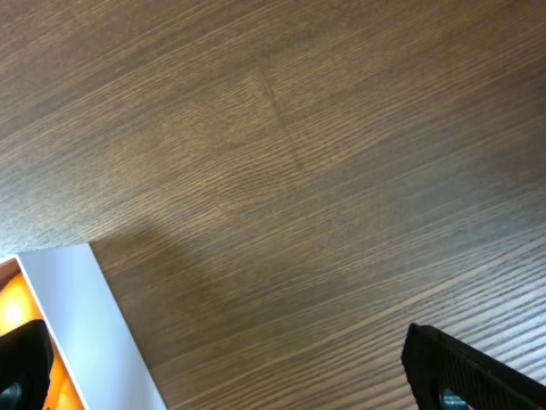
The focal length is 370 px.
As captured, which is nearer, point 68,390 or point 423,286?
point 68,390

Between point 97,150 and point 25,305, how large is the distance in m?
0.14

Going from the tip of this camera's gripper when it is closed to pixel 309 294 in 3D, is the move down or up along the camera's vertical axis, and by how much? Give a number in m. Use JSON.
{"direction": "down", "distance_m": 0.037}

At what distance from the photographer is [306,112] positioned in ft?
1.01

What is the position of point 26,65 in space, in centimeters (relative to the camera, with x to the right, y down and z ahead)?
(-22.1, -12.5, 30.8)

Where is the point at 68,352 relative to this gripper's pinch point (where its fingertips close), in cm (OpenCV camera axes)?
(-11.4, 5.5, 11.7)

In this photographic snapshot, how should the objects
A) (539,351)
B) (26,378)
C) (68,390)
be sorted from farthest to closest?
(539,351)
(68,390)
(26,378)

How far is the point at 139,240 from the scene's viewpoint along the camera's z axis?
11.88 inches

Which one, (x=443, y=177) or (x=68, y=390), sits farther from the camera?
(x=443, y=177)

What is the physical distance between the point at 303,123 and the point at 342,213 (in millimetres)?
80

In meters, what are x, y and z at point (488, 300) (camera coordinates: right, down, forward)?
(0.166, 0.073, 0.302)

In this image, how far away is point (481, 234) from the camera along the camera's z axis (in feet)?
1.00

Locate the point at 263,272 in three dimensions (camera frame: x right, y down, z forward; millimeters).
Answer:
(-9, 55, 301)

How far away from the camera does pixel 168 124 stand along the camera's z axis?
306 millimetres

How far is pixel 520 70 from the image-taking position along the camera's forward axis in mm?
310

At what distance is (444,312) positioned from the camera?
0.987 ft

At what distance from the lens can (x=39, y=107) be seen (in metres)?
0.31

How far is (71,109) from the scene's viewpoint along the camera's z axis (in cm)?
30.6

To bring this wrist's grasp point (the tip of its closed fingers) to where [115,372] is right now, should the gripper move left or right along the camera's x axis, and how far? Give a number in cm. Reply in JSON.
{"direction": "left", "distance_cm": 10.1}

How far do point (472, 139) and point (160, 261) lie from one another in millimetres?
270

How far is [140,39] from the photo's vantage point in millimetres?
309

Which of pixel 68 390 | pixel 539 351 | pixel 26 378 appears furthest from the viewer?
pixel 539 351

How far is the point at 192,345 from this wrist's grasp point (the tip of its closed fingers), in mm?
227

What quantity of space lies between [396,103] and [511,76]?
91 millimetres

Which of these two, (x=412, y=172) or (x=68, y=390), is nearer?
(x=68, y=390)

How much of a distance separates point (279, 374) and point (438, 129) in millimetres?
234

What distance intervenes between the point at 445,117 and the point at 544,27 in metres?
0.10
